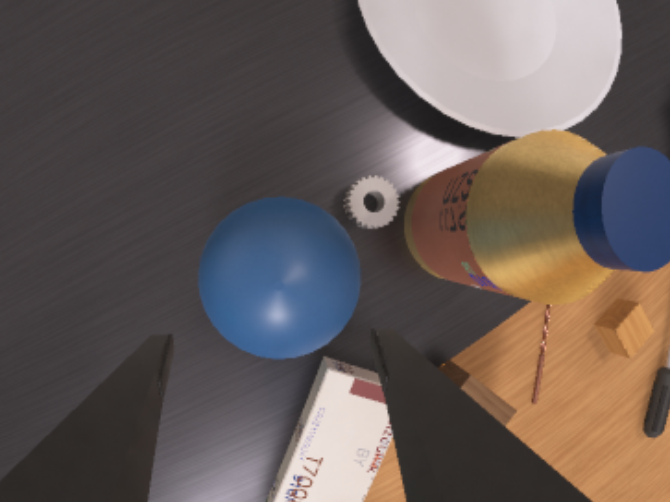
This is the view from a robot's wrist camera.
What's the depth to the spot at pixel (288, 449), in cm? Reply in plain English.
The distance from the camera to the spot at pixel (288, 449) is 24.0 centimeters.

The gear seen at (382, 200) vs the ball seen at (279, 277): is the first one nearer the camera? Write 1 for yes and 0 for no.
0

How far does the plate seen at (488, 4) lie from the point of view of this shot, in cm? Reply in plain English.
Seen from the camera, the plate seen at (488, 4) lies at a depth of 24.5 centimeters.

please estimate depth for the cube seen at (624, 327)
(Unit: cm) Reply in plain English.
Seen from the camera, the cube seen at (624, 327) lies at a depth of 24.0 centimeters.

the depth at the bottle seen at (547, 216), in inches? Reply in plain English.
The distance between the lens and the bottle seen at (547, 216) is 5.1 inches.

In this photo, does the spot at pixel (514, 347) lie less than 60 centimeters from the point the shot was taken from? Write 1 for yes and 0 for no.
1

